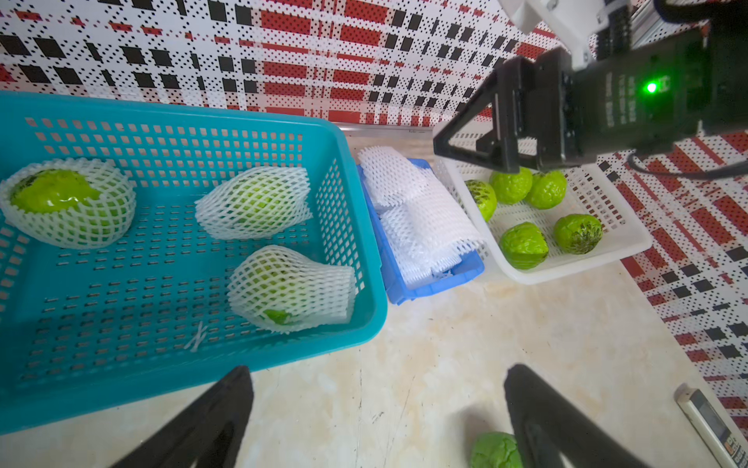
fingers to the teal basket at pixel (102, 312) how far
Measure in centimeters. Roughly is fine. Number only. 32
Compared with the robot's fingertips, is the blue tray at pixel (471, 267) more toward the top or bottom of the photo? top
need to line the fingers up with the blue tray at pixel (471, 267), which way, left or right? right
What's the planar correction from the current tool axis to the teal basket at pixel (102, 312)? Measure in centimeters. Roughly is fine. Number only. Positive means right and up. (-27, -10)
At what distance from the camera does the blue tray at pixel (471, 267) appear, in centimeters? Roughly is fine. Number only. 37
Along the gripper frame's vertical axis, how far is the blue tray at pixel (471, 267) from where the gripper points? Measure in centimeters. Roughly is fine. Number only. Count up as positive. -12
